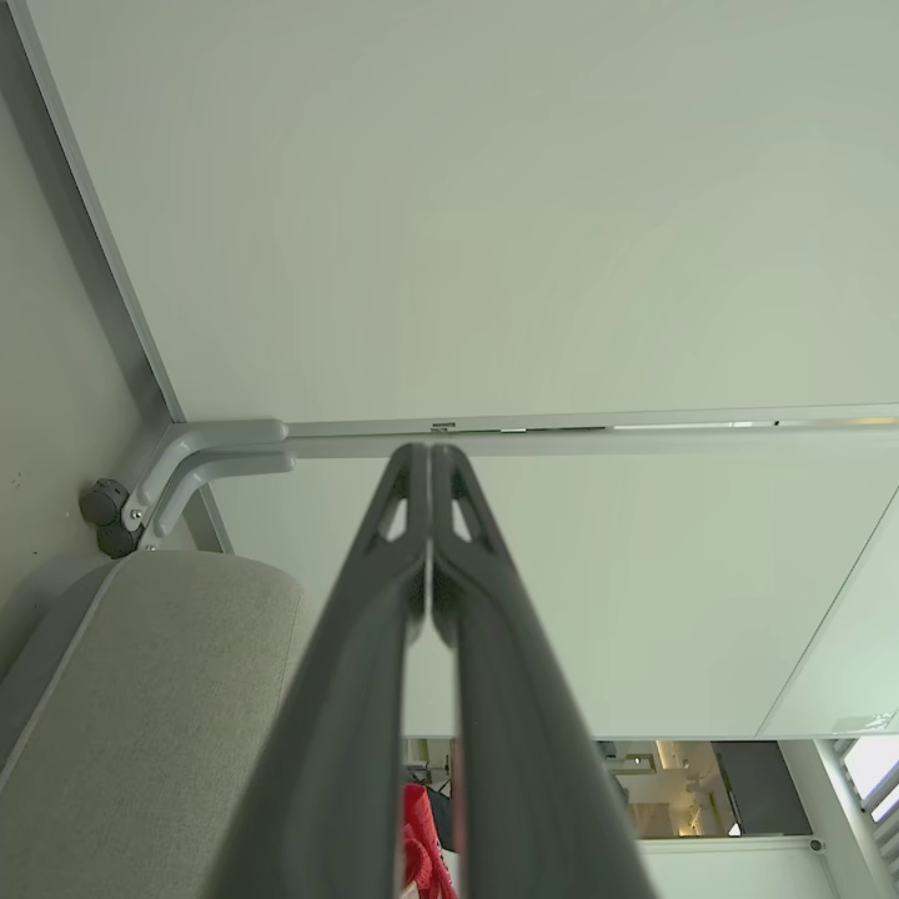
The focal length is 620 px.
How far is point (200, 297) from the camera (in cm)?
82.7
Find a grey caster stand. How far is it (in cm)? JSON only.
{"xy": [212, 451], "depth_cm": 97.6}
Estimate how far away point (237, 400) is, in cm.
93.0
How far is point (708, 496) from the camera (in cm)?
100.5
